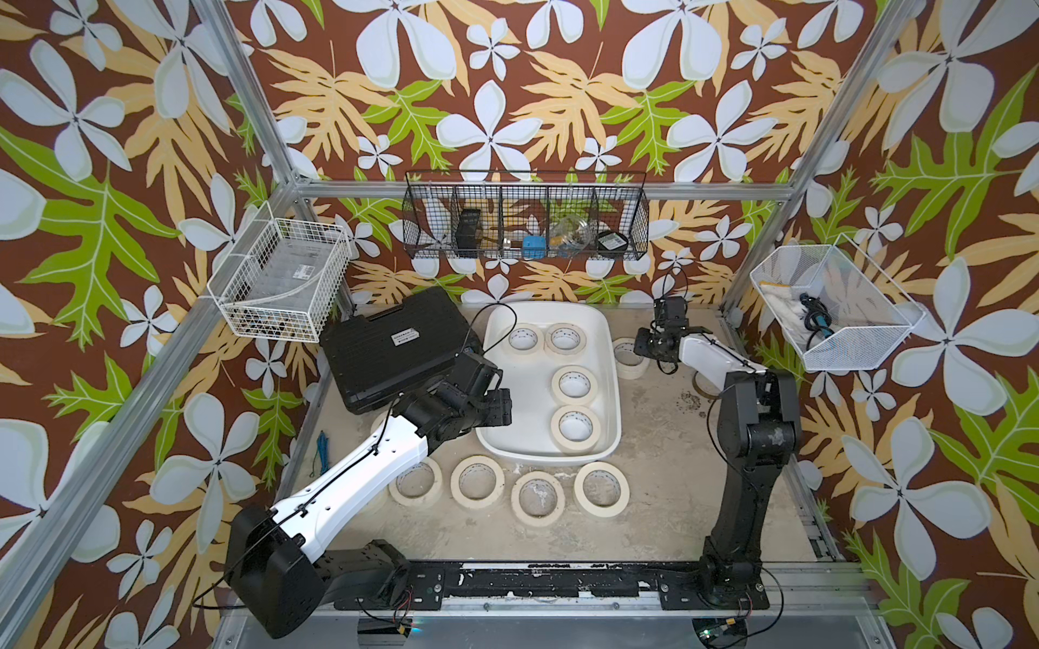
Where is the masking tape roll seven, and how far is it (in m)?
(478, 482), 0.888 m
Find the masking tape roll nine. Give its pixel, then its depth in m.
(538, 497), 0.867 m
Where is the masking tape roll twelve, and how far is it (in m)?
(602, 489), 0.880 m
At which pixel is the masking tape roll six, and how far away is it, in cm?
(563, 338), 115.4 cm
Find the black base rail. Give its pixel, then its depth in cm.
(677, 582), 76.1 cm
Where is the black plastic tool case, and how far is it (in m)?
(392, 349), 1.044 m
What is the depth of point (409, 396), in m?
0.568
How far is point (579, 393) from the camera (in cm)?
103.0
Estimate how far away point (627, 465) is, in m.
0.919
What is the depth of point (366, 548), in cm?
62.7
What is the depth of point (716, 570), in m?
0.662
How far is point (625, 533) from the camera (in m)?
0.822
